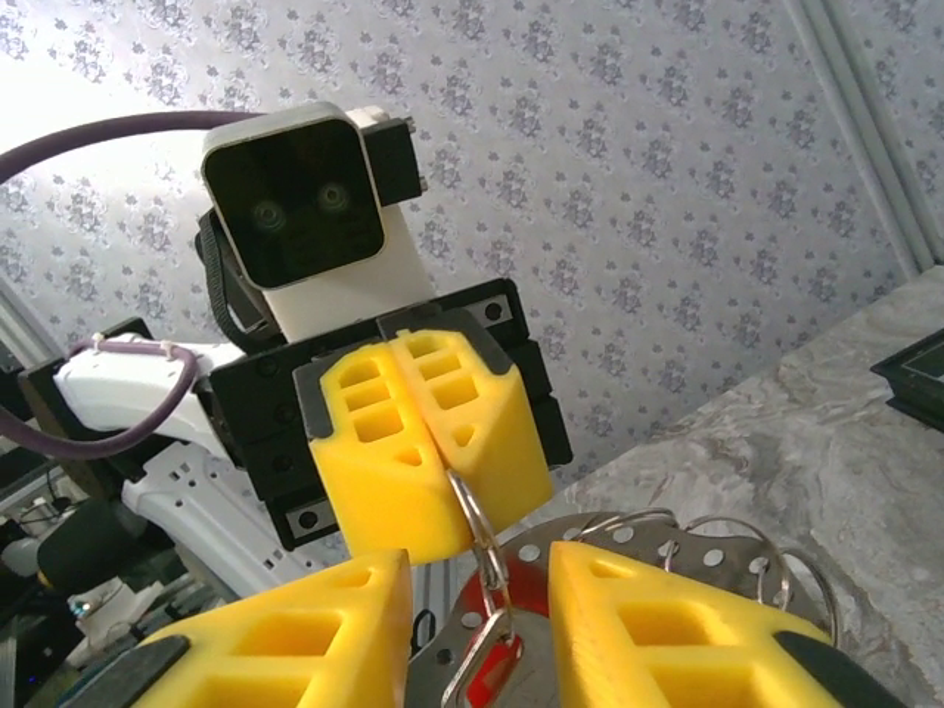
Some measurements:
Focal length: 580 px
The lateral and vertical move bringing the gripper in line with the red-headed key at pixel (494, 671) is 0.1 inches right and 0.6 inches down.
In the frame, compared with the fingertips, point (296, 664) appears lower.
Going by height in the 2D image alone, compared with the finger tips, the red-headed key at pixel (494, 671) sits lower.
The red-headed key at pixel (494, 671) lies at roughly 3.7 inches from the camera.
